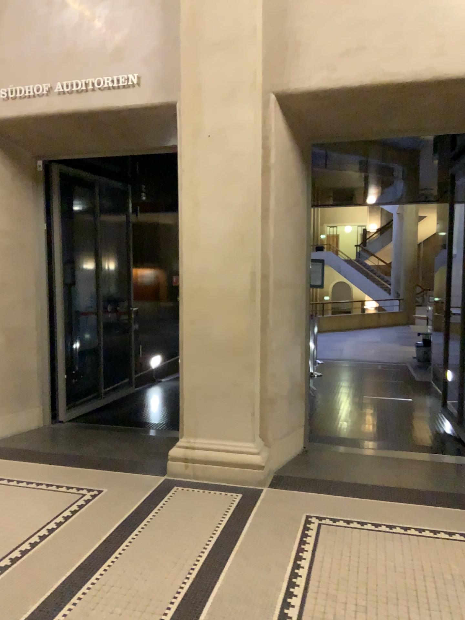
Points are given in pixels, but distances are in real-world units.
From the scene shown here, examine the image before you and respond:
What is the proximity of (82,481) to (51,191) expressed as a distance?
269 cm

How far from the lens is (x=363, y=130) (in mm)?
3902

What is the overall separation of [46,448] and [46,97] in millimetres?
2832

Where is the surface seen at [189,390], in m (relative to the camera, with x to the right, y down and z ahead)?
(-0.31, 0.63, 3.78)

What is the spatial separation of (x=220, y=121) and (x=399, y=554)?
113 inches

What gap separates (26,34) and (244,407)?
341 centimetres

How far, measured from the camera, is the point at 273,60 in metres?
3.61

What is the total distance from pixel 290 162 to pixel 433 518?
262 centimetres

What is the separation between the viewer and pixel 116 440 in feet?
14.7

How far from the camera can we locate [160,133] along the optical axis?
4.20 meters

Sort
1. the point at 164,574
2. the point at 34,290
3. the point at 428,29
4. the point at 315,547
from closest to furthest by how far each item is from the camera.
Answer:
the point at 164,574, the point at 315,547, the point at 428,29, the point at 34,290

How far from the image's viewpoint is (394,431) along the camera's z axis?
182 inches

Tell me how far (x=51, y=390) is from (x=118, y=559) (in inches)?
104

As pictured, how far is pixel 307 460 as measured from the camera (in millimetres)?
3998

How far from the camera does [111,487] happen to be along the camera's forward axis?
3.51 metres

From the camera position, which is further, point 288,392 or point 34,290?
point 34,290

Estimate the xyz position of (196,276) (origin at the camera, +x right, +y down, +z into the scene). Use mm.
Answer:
(-252, -193, 3688)

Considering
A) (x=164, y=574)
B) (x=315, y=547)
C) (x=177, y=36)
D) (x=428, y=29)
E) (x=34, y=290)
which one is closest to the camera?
(x=164, y=574)

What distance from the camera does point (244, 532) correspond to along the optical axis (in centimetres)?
290

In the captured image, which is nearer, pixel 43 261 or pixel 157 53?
pixel 157 53

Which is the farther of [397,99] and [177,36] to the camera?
[177,36]

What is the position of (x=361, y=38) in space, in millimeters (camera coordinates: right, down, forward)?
(865, -1768, 3465)

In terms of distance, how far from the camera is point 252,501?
3291 millimetres
